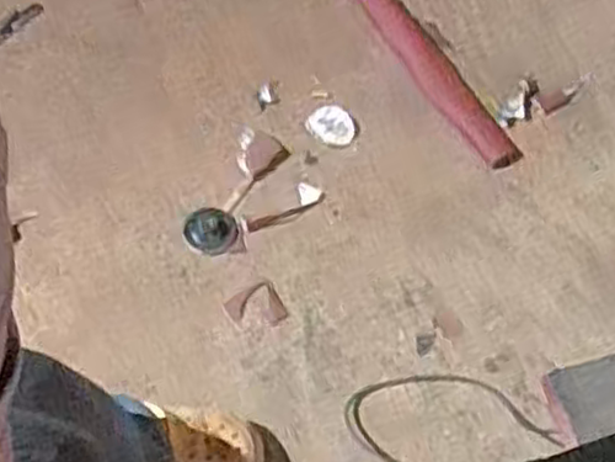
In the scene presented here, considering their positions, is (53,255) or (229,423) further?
(53,255)

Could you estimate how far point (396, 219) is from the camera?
4.907ft

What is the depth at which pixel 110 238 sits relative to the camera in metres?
1.460

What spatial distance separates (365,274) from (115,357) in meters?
0.423

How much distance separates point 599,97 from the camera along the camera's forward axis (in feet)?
5.359

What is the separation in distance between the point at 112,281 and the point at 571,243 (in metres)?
0.777

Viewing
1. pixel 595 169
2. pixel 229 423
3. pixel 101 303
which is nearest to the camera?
pixel 229 423

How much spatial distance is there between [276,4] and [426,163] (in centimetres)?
48.1

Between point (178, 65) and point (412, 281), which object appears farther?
point (178, 65)

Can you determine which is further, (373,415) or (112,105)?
(112,105)

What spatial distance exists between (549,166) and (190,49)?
717mm

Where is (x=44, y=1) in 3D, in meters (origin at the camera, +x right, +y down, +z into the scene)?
(-0.509, -0.443, 1.685)

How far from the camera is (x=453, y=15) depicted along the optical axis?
173.4cm

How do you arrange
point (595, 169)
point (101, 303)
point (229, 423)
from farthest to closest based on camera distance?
point (595, 169)
point (101, 303)
point (229, 423)

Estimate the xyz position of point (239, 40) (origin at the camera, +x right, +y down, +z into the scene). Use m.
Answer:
(-0.134, -0.374, 1.709)

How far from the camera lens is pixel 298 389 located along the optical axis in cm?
135.1

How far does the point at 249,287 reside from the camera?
4.702ft

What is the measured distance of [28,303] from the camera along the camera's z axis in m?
1.413

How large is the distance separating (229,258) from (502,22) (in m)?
0.739

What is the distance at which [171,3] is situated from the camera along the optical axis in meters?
1.744

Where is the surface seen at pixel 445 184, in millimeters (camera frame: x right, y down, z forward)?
(243, -82, 1535)

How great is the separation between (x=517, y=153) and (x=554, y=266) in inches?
9.07

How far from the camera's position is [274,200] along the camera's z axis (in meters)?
1.507
